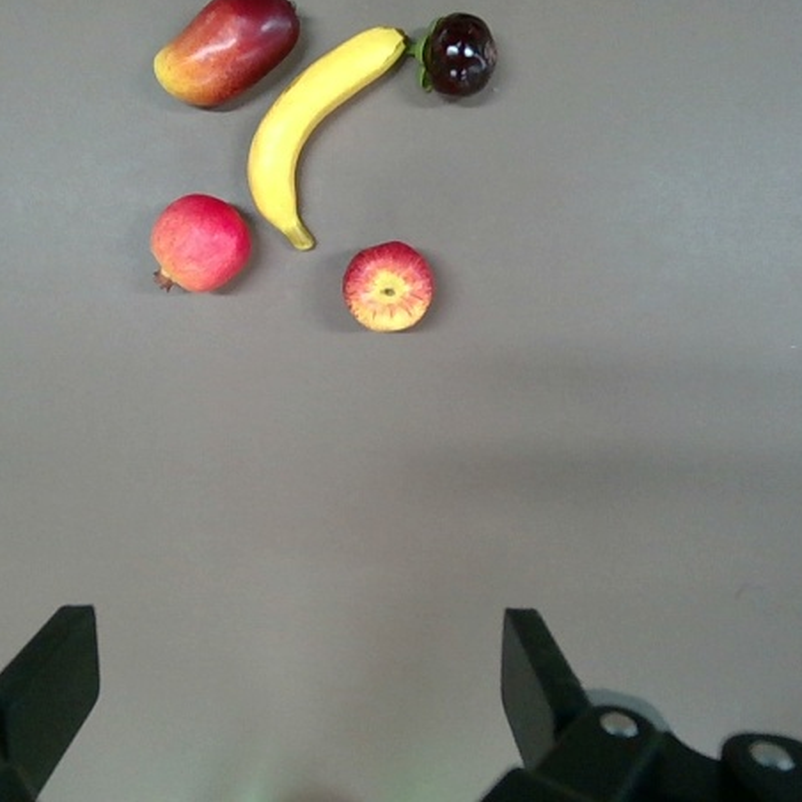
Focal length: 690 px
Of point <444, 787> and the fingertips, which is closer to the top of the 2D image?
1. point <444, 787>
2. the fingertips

2.

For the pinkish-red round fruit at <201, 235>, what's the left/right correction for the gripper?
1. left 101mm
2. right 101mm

1.

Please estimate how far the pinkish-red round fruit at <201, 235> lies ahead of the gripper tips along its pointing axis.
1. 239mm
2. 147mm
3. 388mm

3.

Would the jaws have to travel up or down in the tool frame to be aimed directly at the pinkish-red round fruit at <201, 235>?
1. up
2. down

1.

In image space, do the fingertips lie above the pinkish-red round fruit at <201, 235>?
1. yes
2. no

2.

